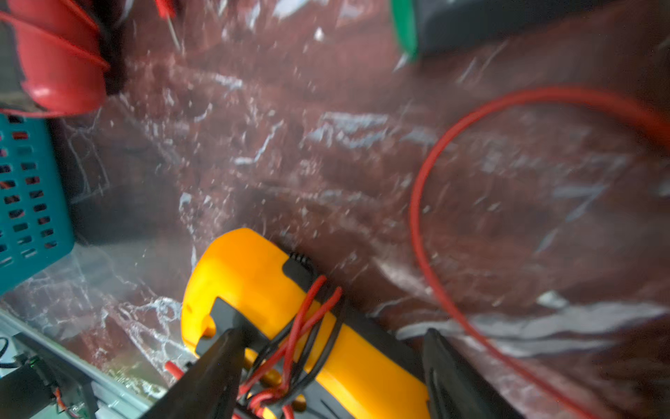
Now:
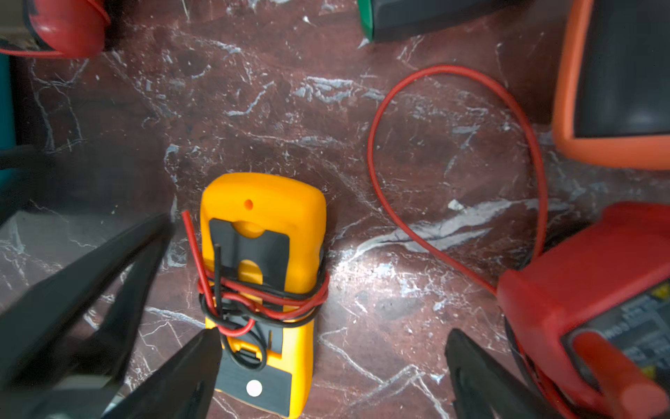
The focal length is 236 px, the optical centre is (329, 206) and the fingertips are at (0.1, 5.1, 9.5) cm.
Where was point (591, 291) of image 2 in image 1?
out of view
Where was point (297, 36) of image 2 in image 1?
[309, 59]
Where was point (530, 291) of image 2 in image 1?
out of view
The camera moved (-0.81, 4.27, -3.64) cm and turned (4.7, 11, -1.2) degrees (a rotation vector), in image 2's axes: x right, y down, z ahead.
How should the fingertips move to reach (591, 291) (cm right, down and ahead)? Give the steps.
Match in image 1: out of view, so can't triangulate
Depth by eye: about 8.4 cm
Right of the camera: about 9.4 cm
Down from the camera: about 2.8 cm
Offset = (right, down, depth) - fingertips = (9.4, 2.8, 8.4) - (0.1, 5.1, 9.5) = (9.3, -2.3, -1.1) cm
Between the fingers? no
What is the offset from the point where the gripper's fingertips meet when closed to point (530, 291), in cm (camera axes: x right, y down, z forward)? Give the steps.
Match in image 1: out of view, so can't triangulate
Depth by eye: about 9.8 cm
Right of the camera: about 8.4 cm
Down from the camera: about 3.3 cm
Offset = (right, down, depth) - fingertips = (8.4, 3.3, 9.8) - (0.1, 5.1, 9.5) = (8.3, -1.8, 0.3) cm
Between the fingers? no
